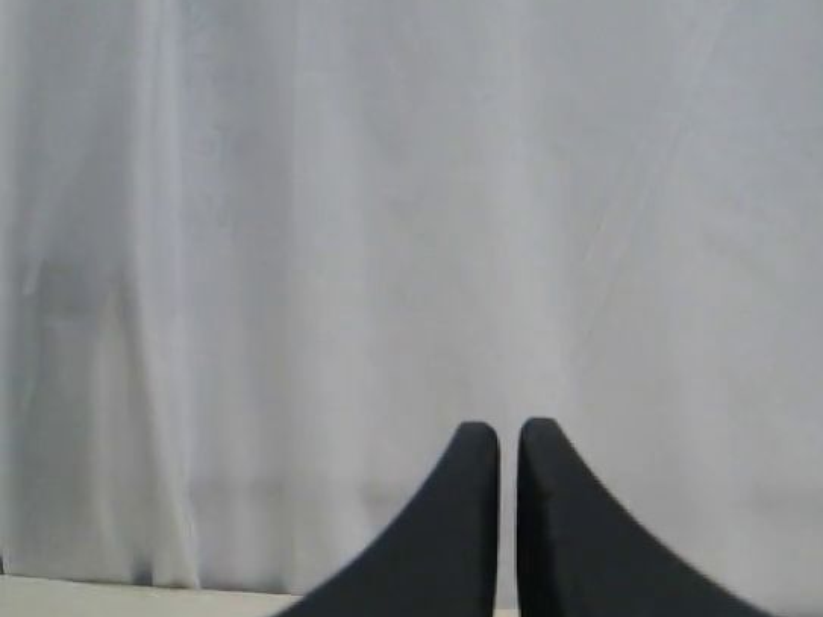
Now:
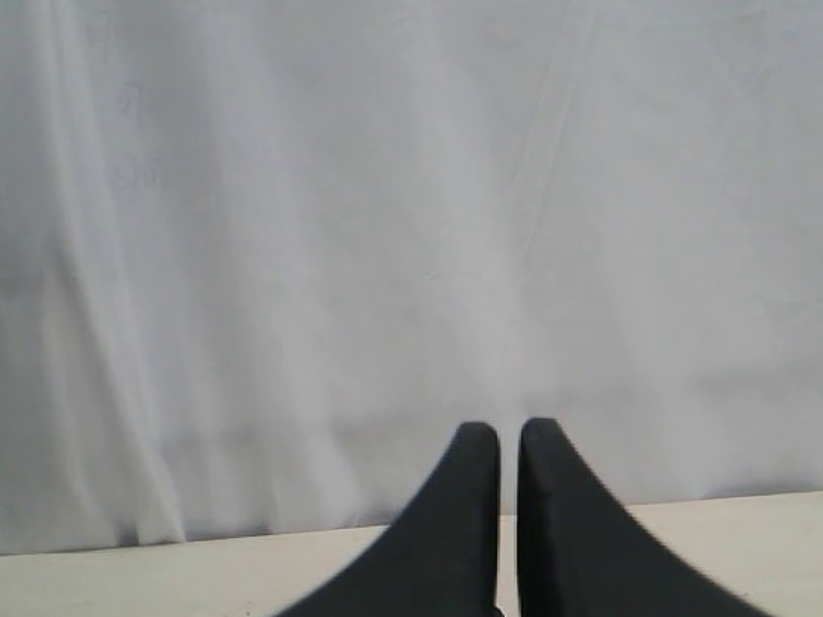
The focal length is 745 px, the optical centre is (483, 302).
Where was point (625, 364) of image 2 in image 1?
[675, 468]
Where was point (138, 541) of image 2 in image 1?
[152, 582]
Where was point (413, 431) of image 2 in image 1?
hidden
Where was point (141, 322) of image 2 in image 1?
[191, 358]
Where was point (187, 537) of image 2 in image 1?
[201, 584]
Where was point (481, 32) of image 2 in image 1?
[566, 116]
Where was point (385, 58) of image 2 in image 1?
[468, 130]
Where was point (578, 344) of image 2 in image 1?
[628, 440]
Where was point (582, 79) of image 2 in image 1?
[663, 172]
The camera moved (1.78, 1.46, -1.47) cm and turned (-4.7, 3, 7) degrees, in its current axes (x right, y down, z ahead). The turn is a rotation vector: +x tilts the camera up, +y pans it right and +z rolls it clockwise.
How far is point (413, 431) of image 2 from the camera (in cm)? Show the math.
In image 1: hidden, so can't triangulate
Estimated depth ≈ 79.8 cm
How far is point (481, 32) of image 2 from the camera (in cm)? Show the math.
In image 1: (566, 116)
Lens distortion: small
Without the rotation = (566, 116) rotated by (4.7, -3, -7) degrees = (501, 44)
Parallax in x = 501 − 481 = 20 px
Pixels from centre = 501 − 483 = 18 px
Depth = (focal length × move right − pixels from centre × move ahead) ÷ parallax = (745 × 1.78 − 18 × (-1.47)) ÷ 20 = (1326.1 − (-26.46)) ÷ 20 = 1352.56 ÷ 20 = 67.6 cm
